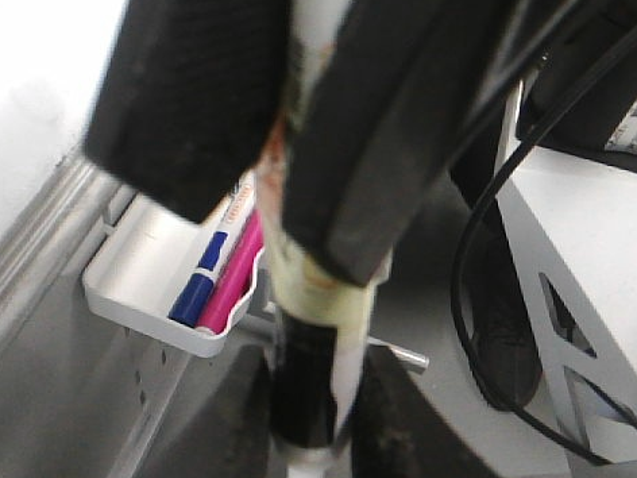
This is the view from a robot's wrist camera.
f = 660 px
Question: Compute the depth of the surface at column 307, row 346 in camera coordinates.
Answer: It's roughly 9.4 cm from the lens.

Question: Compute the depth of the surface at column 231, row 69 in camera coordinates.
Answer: It's roughly 7.6 cm from the lens.

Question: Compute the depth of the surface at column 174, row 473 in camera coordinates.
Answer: It's roughly 7.7 cm from the lens.

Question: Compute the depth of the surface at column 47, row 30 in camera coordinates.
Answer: It's roughly 22.6 cm from the lens.

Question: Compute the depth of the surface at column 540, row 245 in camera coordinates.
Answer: It's roughly 40.3 cm from the lens.

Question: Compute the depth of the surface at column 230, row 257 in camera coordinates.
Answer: It's roughly 40.7 cm from the lens.

